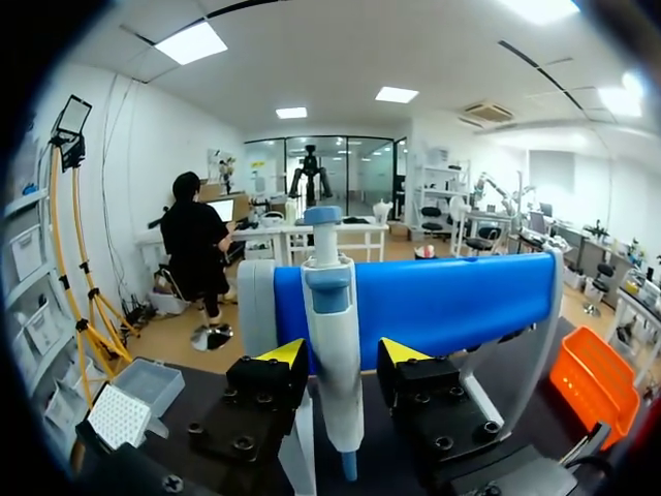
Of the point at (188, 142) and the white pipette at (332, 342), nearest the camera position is the white pipette at (332, 342).
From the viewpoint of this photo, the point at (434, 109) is ten feet away.
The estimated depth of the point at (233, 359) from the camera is four feet.
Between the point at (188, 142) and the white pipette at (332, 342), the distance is thirteen feet.
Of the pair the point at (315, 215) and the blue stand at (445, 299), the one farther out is the blue stand at (445, 299).
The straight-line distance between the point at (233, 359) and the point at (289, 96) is twelve feet.
